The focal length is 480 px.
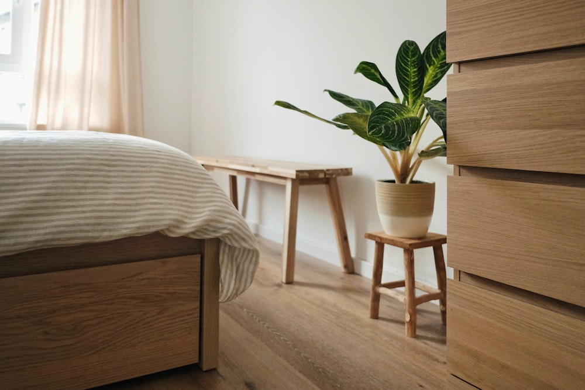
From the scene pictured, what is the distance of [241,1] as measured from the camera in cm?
313

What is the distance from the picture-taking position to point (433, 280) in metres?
1.84

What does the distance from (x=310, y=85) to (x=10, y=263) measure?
1815mm

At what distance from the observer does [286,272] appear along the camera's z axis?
200cm

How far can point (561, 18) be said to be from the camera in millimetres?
766

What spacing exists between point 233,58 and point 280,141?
2.76ft

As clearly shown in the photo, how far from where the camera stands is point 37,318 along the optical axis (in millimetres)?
999

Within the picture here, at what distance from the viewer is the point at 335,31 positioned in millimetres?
2299

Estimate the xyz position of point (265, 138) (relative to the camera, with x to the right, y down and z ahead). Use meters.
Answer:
(-0.16, -0.34, 2.92)

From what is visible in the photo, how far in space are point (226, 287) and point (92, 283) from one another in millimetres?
322

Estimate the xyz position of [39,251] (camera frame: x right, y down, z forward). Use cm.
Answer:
(-53, 12, 100)

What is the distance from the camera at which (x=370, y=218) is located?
7.02 feet

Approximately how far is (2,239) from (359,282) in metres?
1.44

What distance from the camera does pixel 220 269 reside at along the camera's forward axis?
1.22 meters

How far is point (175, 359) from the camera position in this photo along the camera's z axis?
46.7 inches

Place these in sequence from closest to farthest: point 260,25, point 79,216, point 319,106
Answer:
1. point 79,216
2. point 319,106
3. point 260,25

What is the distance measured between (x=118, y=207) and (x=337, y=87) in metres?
1.50

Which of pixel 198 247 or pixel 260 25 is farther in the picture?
pixel 260 25

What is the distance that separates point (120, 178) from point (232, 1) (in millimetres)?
2523

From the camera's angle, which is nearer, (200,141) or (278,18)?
(278,18)

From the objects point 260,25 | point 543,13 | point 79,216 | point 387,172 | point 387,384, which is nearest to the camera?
point 543,13

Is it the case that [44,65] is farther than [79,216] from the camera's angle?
Yes

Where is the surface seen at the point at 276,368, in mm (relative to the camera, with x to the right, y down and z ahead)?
(-41, 454, 1259)
